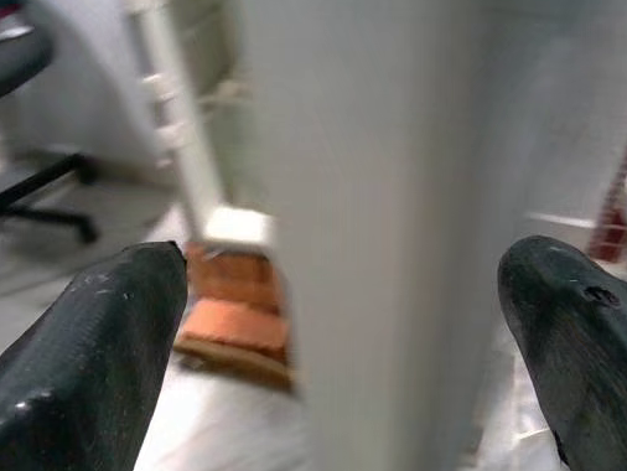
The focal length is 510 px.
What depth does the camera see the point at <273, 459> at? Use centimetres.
82.5
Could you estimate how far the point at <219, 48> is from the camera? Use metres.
0.844
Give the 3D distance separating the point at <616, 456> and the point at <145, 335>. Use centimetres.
6.9
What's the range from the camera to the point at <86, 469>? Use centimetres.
6.3
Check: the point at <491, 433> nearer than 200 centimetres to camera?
yes
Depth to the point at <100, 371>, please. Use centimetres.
6.4
